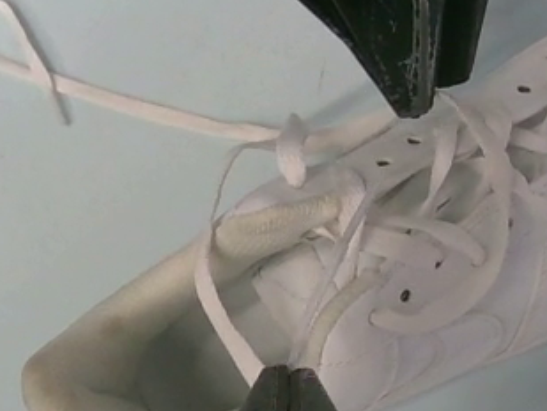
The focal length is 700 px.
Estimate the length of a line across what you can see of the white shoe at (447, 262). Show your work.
Actual size ≈ 8.6 cm
Edge pixels: (392, 125), (487, 361)
Apparent size = sqrt((487 - 392)^2 + (361 - 125)^2) = 254 px
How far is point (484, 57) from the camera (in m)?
0.287
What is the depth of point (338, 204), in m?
0.189
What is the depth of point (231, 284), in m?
0.235
